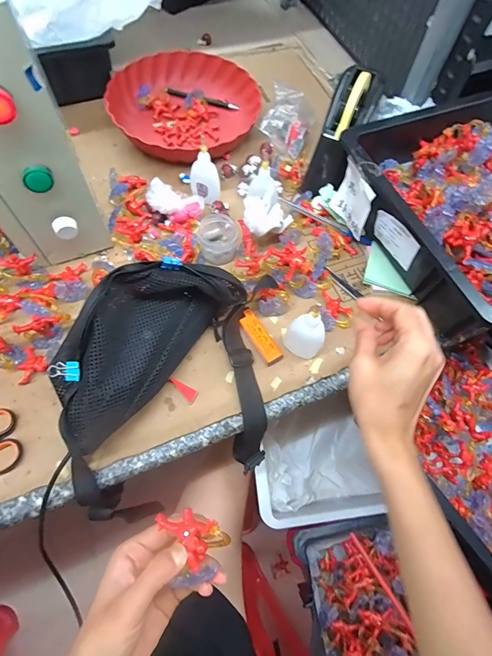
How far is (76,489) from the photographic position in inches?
15.18

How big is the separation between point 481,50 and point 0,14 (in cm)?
60.9

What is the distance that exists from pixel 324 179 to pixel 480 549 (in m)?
0.528

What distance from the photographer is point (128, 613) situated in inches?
9.96

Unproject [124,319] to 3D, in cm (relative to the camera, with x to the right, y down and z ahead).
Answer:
(-12.2, -0.9, 36.5)

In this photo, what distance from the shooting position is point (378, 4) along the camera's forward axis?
637mm

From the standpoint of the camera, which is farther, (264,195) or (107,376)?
(264,195)

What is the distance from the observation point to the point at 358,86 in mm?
507

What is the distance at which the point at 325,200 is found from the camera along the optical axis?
0.543m

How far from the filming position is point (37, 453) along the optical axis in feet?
1.291

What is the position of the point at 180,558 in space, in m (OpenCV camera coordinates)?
(-0.050, 0.176, 0.277)

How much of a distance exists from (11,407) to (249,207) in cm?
37.6

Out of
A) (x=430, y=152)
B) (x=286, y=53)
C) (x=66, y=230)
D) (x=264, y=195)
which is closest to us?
(x=66, y=230)

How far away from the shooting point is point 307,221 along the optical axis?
1.769 feet

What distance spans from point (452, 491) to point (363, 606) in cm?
20.3

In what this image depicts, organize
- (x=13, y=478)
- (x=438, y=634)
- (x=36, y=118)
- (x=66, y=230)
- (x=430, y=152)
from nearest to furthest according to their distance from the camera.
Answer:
(x=438, y=634)
(x=36, y=118)
(x=13, y=478)
(x=66, y=230)
(x=430, y=152)

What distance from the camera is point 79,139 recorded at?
597 mm

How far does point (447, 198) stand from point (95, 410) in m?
0.490

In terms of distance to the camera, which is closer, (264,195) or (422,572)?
(422,572)

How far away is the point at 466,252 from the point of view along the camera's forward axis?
17.29 inches

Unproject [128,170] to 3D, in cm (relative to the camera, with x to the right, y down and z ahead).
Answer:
(-19.3, -25.9, 59.3)

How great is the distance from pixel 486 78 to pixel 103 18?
0.596m

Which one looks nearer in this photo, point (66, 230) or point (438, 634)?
point (438, 634)
